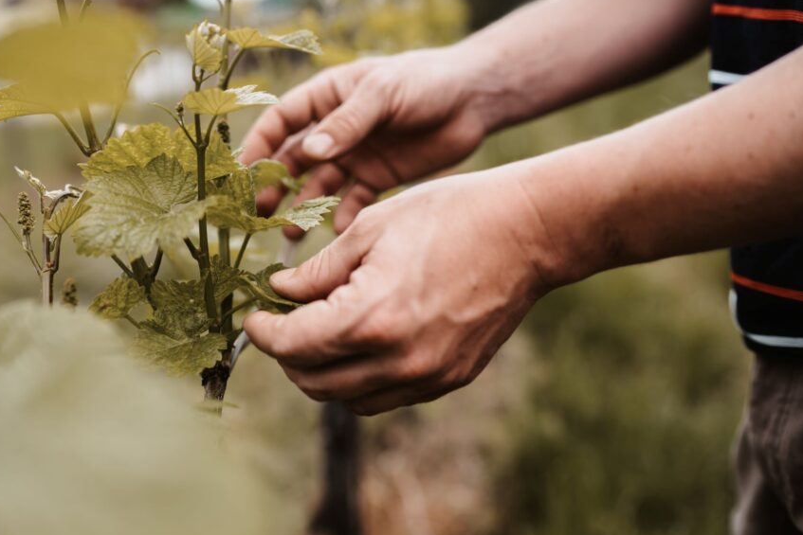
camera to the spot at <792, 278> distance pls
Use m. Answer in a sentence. The depth is 0.595 m.
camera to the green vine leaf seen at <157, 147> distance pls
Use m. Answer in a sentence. The depth is 0.441 m.
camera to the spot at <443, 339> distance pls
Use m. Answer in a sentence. The depth is 0.484 m.
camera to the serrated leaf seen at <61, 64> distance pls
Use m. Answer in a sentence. The depth is 0.265 m.
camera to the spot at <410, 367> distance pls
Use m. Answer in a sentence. The depth is 0.480 m.
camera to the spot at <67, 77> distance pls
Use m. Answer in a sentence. The depth is 0.267 m.
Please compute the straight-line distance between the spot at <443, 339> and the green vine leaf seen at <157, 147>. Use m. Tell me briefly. Looks like 0.184 m.
